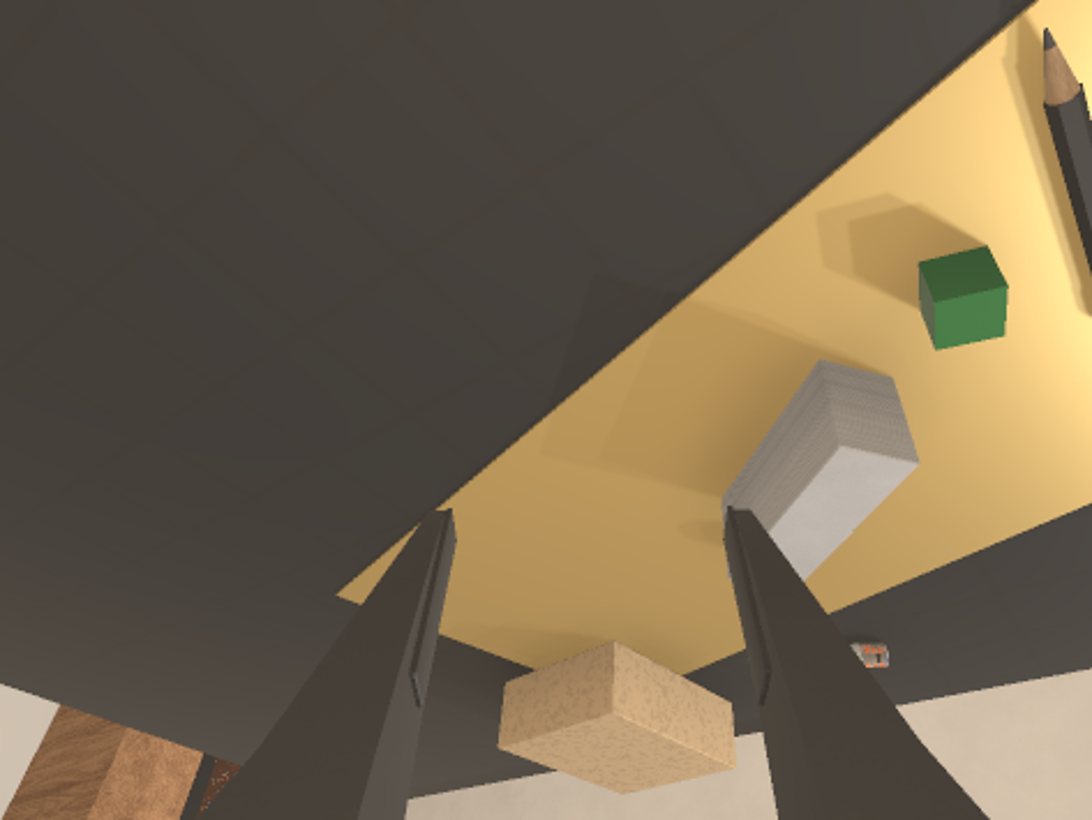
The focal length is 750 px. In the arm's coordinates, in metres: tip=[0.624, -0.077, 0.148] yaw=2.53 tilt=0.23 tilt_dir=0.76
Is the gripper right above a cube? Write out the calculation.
Cube: at (963, 299)
Spot straight below the gripper: (610, 138)
Error right in the picture: about 0.113 m
Error up in the picture: about -0.039 m
Picture right, in the arm's axes = (cos(yaw), sin(yaw)) = (cos(2.53), sin(2.53)) = (-0.819, 0.574)
Picture up, in the arm's axes = (-sin(yaw), cos(yaw)) = (-0.574, -0.819)
Move = error right * picture right + error up * picture up = 0.113 * (-0.819, 0.574) + (-0.039) * (-0.574, -0.819) = (-0.070, 0.097) m
Goal = tip + move = (0.624, -0.077) + (-0.070, 0.097) = (0.554, 0.020) m
Distance to move = sqrt((-0.070)^2 + 0.097^2) = 0.120 m
Lined up (within 0.02 m)? 0.120 >= 0.02, so no
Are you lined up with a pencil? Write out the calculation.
Pencil: at (1088, 190)
Spot straight below the gripper: (610, 138)
Error right in the picture: about 0.141 m
Error up in the picture: about -0.007 m
Picture right, in the arm's axes = (cos(yaw), sin(yaw)) = (cos(2.53), sin(2.53)) = (-0.819, 0.574)
Picture up, in the arm's axes = (-sin(yaw), cos(yaw)) = (-0.574, -0.819)
Move = error right * picture right + error up * picture up = 0.141 * (-0.819, 0.574) + (-0.007) * (-0.574, -0.819) = (-0.111, 0.087) m
Goal = tip + move = (0.624, -0.077) + (-0.111, 0.087) = (0.513, 0.010) m
Distance to move = sqrt((-0.111)^2 + 0.087^2) = 0.141 m
Lined up (within 0.02 m)? 0.141 >= 0.02, so no
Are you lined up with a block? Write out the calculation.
Block: at (825, 463)
Spot straight below the gripper: (610, 138)
Error right in the picture: about 0.079 m
Error up in the picture: about -0.095 m
Picture right, in the arm's axes = (cos(yaw), sin(yaw)) = (cos(2.53), sin(2.53)) = (-0.819, 0.574)
Picture up, in the arm's axes = (-sin(yaw), cos(yaw)) = (-0.574, -0.819)
Move = error right * picture right + error up * picture up = 0.079 * (-0.819, 0.574) + (-0.095) * (-0.574, -0.819) = (-0.010, 0.123) m
Goal = tip + move = (0.624, -0.077) + (-0.010, 0.123) = (0.614, 0.046) m
Distance to move = sqrt((-0.010)^2 + 0.123^2) = 0.123 m
Lined up (within 0.02 m)? 0.123 >= 0.02, so no
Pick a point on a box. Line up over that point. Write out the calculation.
Box: at (617, 721)
Spot straight below the gripper: (610, 138)
Error right in the picture: about 0.011 m
Error up in the picture: about -0.343 m
Picture right, in the arm's axes = (cos(yaw), sin(yaw)) = (cos(2.53), sin(2.53)) = (-0.819, 0.574)
Picture up, in the arm's axes = (-sin(yaw), cos(yaw)) = (-0.574, -0.819)
Move = error right * picture right + error up * picture up = 0.011 * (-0.819, 0.574) + (-0.343) * (-0.574, -0.819) = (0.188, 0.287) m
Goal = tip + move = (0.624, -0.077) + (0.188, 0.287) = (0.812, 0.210) m
Distance to move = sqrt(0.188^2 + 0.287^2) = 0.343 m
Already lined up (within 0.02 m)? 0.343 >= 0.02, so no
